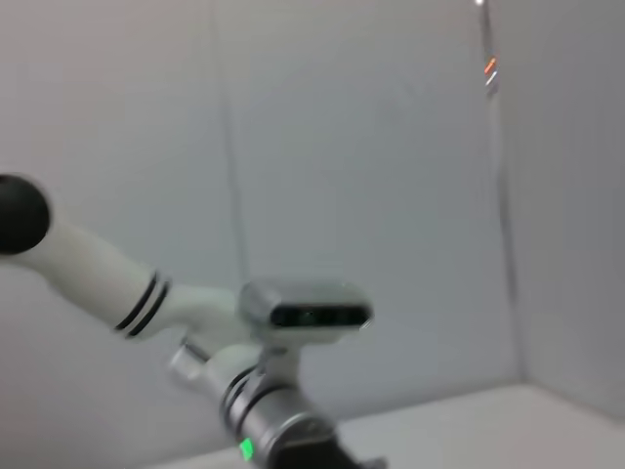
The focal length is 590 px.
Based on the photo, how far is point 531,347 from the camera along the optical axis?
0.995 m

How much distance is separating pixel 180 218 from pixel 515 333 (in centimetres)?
57.8

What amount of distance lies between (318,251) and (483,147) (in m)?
0.323

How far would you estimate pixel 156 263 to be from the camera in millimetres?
865

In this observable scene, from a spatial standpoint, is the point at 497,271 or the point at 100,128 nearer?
the point at 100,128

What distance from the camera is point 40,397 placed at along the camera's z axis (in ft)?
2.716

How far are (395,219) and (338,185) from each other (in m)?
0.110

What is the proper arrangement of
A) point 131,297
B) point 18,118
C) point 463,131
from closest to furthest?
1. point 131,297
2. point 18,118
3. point 463,131

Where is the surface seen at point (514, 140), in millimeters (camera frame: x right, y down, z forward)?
(316, -155, 964)

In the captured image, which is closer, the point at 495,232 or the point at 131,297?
the point at 131,297

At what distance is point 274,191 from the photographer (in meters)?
0.903

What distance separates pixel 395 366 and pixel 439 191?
0.292 meters

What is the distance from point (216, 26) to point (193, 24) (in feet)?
0.105

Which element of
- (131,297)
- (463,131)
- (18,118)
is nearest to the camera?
(131,297)

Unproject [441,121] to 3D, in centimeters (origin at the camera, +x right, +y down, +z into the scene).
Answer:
(19.8, -18.4, 95.6)

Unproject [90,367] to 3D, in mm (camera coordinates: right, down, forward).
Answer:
(-323, 187, 844)

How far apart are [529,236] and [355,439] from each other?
0.431m

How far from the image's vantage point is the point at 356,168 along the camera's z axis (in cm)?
93.1

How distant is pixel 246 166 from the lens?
892mm

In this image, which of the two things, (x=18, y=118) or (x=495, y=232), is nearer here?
(x=18, y=118)

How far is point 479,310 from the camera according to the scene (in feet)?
3.224

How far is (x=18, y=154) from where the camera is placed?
82.4 centimetres

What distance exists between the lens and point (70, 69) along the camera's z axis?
0.836 metres
